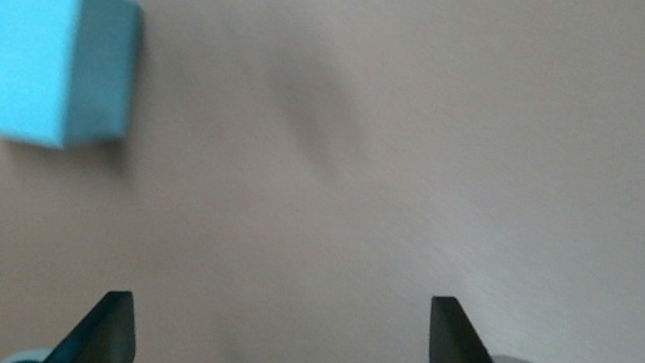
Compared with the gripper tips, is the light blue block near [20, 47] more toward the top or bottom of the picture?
Top.
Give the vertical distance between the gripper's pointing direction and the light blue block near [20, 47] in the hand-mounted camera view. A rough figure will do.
Up by 4in.
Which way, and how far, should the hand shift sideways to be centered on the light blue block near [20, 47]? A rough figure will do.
Left by 4in.
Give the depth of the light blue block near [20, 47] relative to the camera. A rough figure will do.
Approximately 7in.
